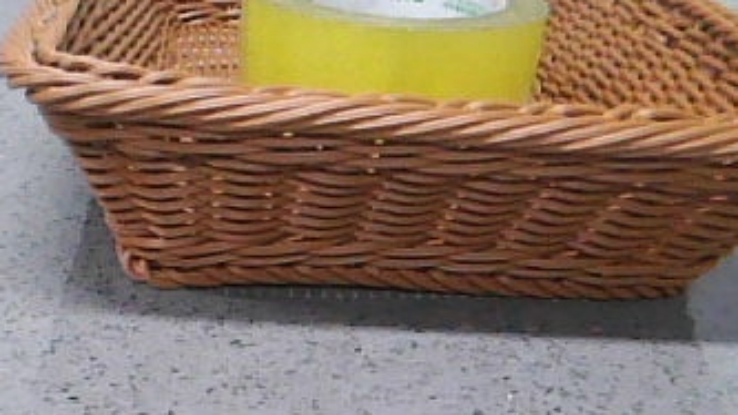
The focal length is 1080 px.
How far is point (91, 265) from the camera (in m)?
0.331
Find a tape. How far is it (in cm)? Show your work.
Location: (333, 25)
Opposite edges: (242, 16), (541, 41)
Span in pixels = √((541 − 242)² + (41 − 16)²) = 300 px
Real span ≈ 10.4 cm
Distance from the camera = focal length × real span / span in pixels = 1080 × 10.4 / 300 = 37.4 cm
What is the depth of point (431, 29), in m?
0.352
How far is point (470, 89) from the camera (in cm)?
36.4
